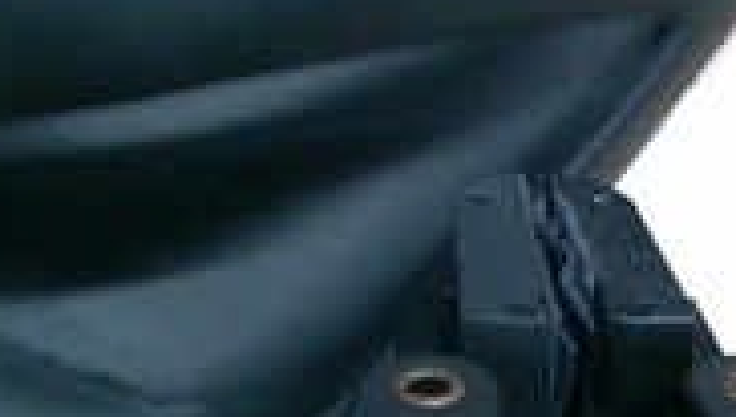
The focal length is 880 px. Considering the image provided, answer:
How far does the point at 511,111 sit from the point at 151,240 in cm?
6.4

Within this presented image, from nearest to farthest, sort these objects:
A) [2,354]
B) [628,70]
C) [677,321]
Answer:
[677,321], [2,354], [628,70]

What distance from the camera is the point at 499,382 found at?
0.079m

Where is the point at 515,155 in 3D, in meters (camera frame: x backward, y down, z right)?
(-0.151, -0.009, 0.026)

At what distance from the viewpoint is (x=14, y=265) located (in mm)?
125

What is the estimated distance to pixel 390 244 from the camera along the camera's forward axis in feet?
0.466

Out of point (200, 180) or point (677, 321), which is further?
point (200, 180)

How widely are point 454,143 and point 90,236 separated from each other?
60 mm

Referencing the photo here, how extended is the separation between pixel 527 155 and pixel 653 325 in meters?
0.079

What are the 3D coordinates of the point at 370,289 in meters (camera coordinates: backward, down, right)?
(-0.138, 0.013, 0.001)

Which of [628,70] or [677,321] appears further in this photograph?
[628,70]

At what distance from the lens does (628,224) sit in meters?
0.096

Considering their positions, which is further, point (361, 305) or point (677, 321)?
point (361, 305)

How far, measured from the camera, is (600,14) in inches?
6.01

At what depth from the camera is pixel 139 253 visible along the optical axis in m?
0.132

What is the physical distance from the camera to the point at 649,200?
6.39 inches

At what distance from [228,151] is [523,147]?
51 millimetres

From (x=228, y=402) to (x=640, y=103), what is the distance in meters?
0.093

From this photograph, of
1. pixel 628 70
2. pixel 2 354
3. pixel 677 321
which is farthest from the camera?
pixel 628 70

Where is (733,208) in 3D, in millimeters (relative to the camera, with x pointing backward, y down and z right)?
(-165, 0, 71)

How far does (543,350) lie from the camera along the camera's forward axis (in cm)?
7.8

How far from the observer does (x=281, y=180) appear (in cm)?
13.8
